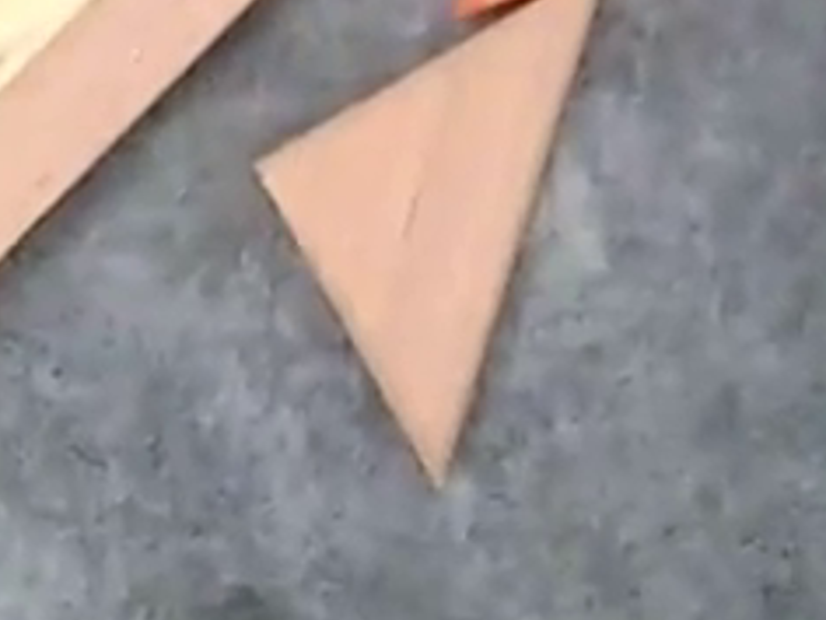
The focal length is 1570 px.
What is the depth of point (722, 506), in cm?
15.9
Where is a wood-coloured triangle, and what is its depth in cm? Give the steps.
Pixel: (449, 208)
Opposite edges: (280, 147), (527, 226)
Size in the image = sqrt((527 - 280)^2 + (226 - 147)^2) = 259 px
Actual size ≈ 2.4 cm
Distance from the camera = focal length * actual size / size in the image = 1570 * 2.4 / 259 = 14.5 cm
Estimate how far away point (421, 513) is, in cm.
15.4
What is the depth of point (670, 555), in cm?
15.9
